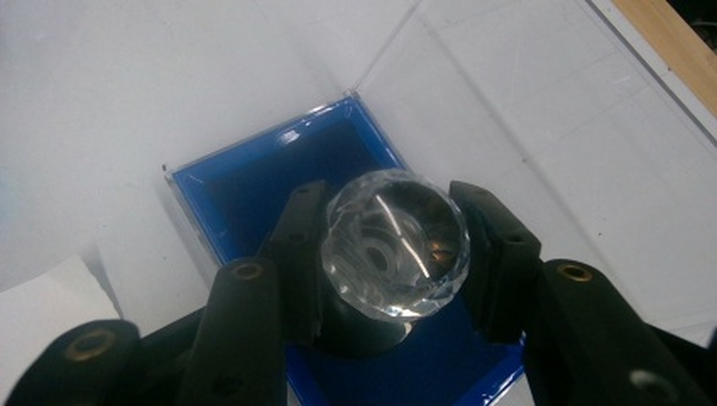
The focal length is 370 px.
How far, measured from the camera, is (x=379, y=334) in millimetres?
105

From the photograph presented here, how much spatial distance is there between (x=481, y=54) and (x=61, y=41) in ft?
0.687

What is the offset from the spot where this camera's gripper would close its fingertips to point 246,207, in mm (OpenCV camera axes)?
(-51, -5, 26)

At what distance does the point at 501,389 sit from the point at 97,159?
0.181 meters

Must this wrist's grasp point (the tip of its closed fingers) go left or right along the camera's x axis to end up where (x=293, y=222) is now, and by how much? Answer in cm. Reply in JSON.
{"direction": "left", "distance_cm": 2.4}

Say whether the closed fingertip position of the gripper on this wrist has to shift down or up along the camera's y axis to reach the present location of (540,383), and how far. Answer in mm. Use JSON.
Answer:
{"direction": "down", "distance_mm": 27}

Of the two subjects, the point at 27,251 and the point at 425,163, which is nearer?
the point at 27,251

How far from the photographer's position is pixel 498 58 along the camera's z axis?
0.217 m

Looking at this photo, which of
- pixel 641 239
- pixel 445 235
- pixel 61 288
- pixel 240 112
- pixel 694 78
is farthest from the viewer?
pixel 694 78

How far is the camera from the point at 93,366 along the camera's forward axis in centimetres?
5.2

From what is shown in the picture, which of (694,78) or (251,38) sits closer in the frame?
(251,38)

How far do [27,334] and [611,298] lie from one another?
0.168 metres

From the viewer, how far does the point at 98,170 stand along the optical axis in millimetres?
145

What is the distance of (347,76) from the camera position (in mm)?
187

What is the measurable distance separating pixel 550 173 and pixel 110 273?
0.208 meters

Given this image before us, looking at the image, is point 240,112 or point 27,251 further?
point 240,112

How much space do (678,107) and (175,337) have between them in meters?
0.312

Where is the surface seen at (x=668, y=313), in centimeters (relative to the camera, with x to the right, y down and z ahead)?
(15.6, 5.6, 18.3)

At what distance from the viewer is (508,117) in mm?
203

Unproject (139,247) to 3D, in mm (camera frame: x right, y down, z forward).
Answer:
(-83, 17, 139)

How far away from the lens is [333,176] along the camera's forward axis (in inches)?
5.94

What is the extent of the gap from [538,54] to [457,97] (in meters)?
0.072

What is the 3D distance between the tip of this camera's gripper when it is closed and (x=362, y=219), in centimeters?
2.3

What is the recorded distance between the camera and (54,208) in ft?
0.449

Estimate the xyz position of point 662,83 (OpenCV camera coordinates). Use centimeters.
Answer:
(20.4, -8.0, 24.4)

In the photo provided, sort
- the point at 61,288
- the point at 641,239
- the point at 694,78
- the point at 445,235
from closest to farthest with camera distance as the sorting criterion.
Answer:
1. the point at 445,235
2. the point at 61,288
3. the point at 641,239
4. the point at 694,78

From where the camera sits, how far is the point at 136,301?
5.22 inches
